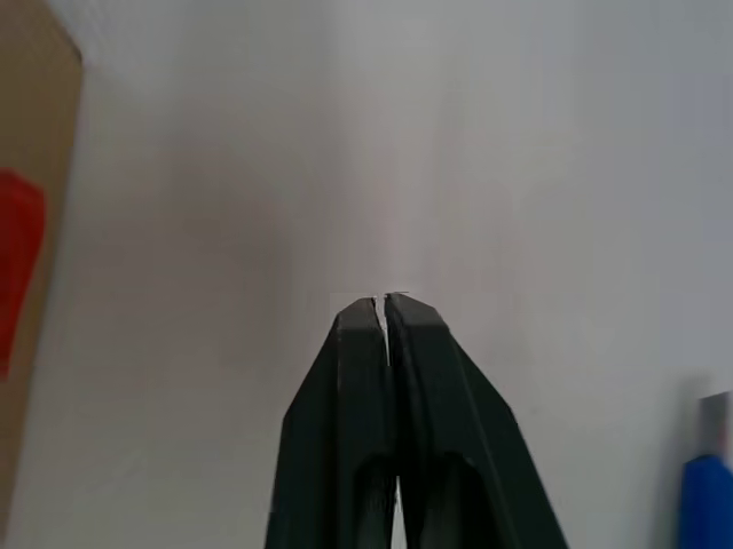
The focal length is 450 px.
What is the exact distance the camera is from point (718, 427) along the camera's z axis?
139mm

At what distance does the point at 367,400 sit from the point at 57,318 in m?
0.117

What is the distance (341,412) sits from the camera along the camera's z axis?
0.061 metres

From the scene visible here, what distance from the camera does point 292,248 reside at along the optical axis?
14.4 cm

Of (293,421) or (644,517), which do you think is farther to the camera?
(644,517)

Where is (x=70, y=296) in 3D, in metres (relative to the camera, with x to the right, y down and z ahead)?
(-0.088, 0.007, 0.135)

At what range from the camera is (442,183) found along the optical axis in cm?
15.4

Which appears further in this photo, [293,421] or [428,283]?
[428,283]

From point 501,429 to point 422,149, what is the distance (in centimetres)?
11.6

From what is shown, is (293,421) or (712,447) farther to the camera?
(712,447)

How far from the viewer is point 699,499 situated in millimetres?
134

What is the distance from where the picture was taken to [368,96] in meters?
0.161

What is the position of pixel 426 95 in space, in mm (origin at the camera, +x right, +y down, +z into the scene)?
(24, -65, 163)

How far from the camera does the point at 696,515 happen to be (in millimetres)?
133

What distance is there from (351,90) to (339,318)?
109 millimetres

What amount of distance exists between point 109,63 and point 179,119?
32 millimetres

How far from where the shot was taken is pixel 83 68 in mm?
149

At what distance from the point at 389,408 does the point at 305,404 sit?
1.2 cm

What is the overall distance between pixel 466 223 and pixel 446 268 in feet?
0.058

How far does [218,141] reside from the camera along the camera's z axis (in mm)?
150

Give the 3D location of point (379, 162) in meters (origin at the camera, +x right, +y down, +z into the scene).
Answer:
(0.007, -0.038, 0.155)
